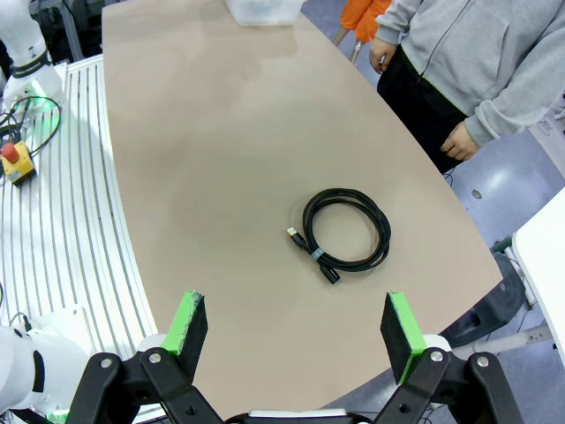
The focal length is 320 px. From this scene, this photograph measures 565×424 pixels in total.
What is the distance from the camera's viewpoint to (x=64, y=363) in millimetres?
383

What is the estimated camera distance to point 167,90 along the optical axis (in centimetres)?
60.4

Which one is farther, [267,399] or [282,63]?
[282,63]

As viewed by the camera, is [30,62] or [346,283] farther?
[30,62]

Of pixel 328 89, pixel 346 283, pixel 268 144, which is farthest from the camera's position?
pixel 328 89

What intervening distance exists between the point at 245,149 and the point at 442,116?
1.935 feet

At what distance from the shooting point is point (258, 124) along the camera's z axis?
1.947ft

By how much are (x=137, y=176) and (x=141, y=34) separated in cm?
48.9

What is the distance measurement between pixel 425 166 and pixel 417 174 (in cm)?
3.8

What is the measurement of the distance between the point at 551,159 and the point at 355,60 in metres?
2.19

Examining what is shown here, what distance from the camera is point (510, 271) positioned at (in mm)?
1085

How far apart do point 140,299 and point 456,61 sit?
900mm

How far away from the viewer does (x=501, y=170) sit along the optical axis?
79.88 inches

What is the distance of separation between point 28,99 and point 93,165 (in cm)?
35.9

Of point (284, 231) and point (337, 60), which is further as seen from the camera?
point (337, 60)

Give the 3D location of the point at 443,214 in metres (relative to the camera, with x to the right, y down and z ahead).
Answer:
(0.309, -0.011, 0.568)

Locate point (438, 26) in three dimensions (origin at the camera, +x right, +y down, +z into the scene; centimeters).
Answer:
(40.0, -50.2, 65.2)

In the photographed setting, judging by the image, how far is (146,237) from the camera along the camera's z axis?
1.493 ft

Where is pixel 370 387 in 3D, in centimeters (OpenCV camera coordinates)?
(36.5, 70.6, 119.2)

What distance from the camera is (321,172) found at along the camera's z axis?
564mm

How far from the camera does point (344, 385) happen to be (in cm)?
40.2

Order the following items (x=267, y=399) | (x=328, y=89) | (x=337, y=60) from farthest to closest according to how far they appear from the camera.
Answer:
1. (x=337, y=60)
2. (x=328, y=89)
3. (x=267, y=399)

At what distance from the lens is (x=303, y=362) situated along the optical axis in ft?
1.34
